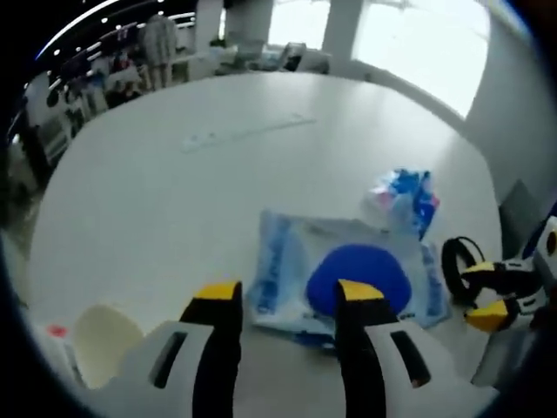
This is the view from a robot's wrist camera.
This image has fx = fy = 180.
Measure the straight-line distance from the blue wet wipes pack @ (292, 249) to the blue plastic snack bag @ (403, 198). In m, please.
0.144
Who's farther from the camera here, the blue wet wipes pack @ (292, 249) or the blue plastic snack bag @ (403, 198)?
blue plastic snack bag
